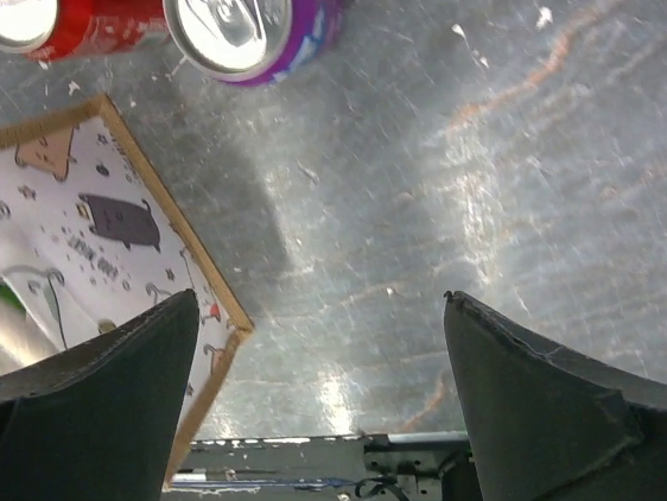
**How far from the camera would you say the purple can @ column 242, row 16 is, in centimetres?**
About 18.6 cm from the camera.

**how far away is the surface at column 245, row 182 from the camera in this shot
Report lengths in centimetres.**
Looks like 34.1 cm.

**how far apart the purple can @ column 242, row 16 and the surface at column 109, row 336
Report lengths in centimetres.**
Around 14.1 cm.

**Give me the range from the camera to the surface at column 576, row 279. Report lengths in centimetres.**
Its depth is about 33.4 cm.

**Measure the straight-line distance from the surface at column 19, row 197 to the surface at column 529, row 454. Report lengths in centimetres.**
About 26.9 cm, straight-line.

